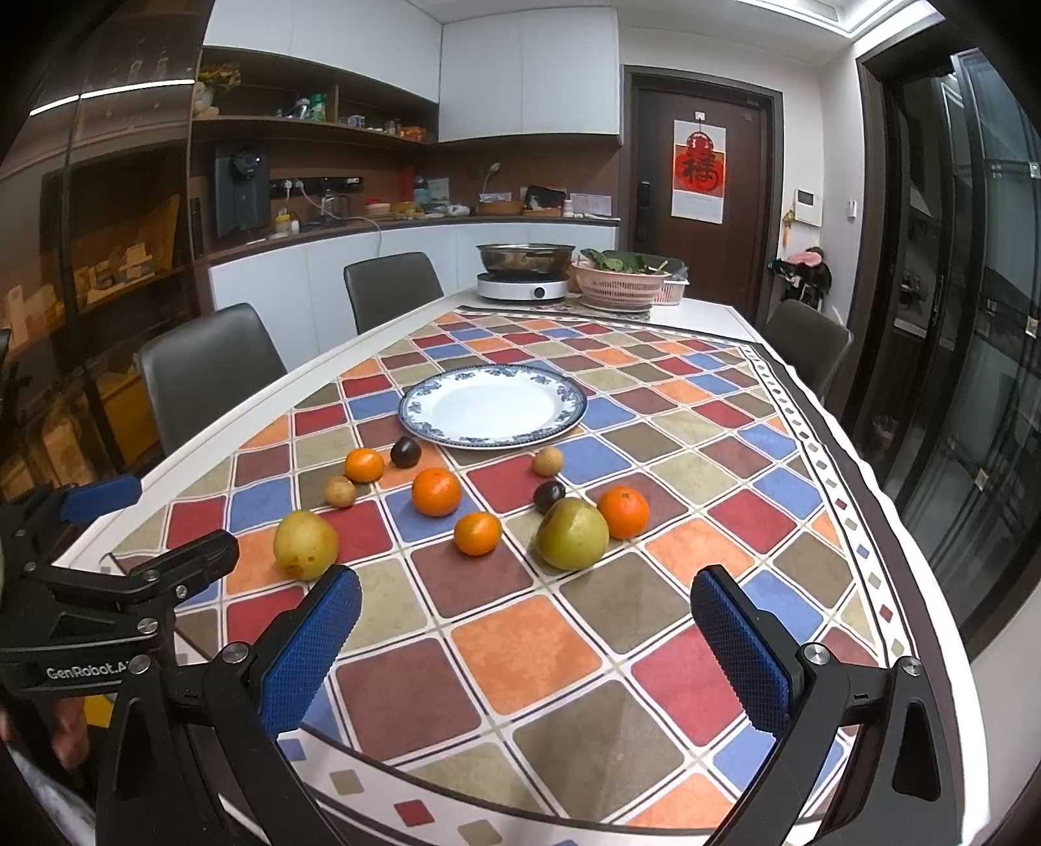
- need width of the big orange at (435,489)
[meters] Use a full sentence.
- A gripper closing on the big orange at (435,489) needs an opening of about 0.039 meters.
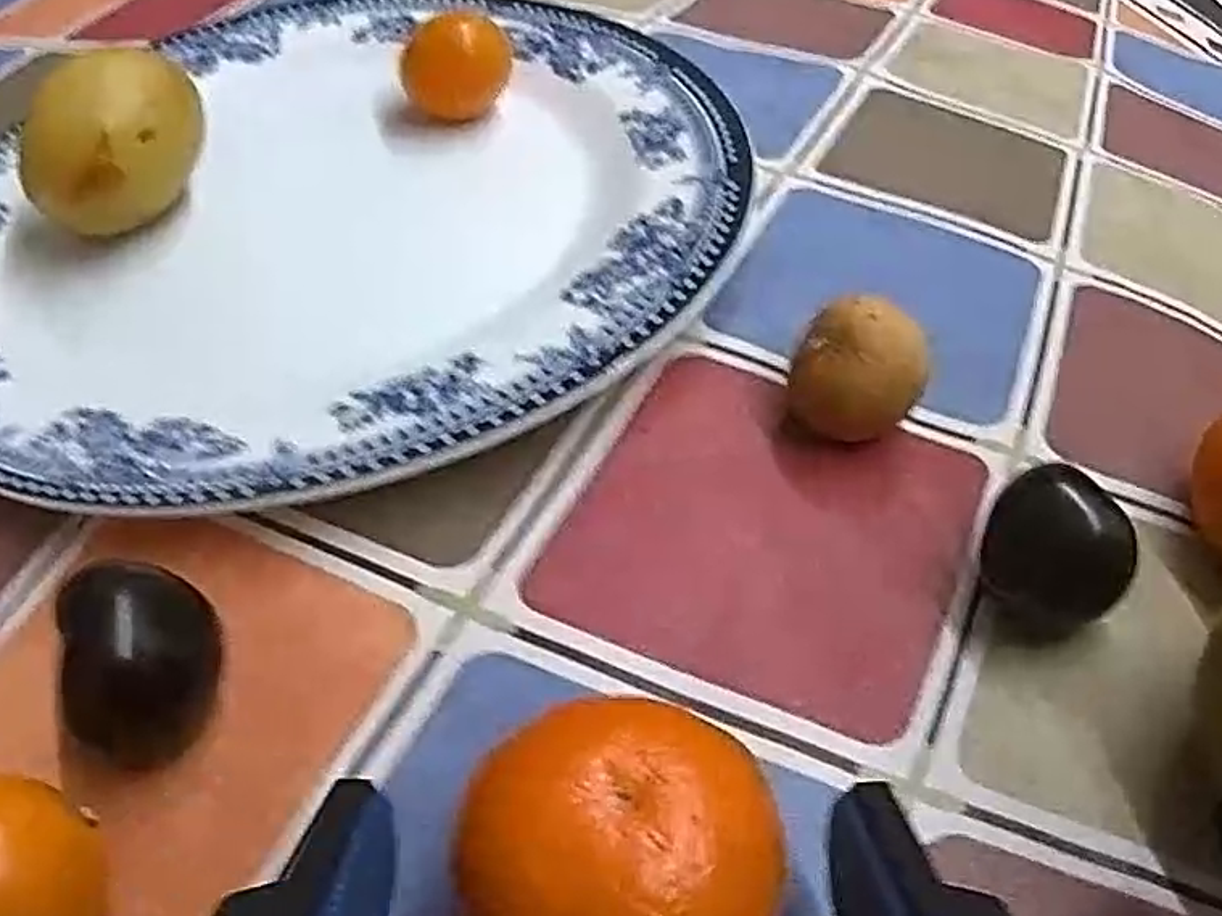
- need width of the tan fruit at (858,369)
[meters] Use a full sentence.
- A gripper closing on the tan fruit at (858,369) needs an opening of about 0.023 meters.
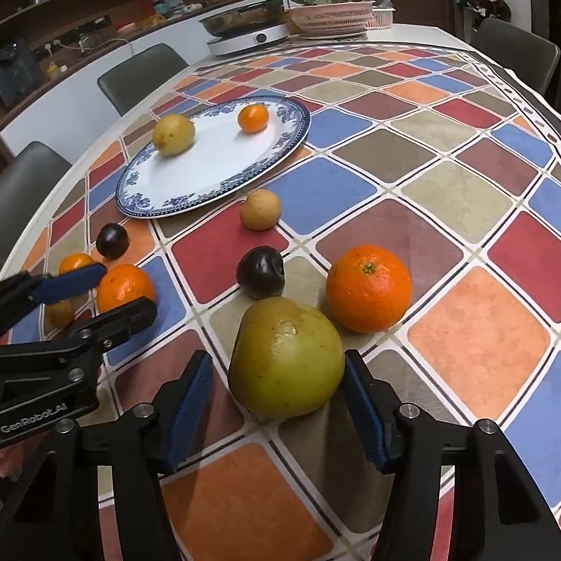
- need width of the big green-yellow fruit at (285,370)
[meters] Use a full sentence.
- A gripper closing on the big green-yellow fruit at (285,370) needs an opening of about 0.042 meters.
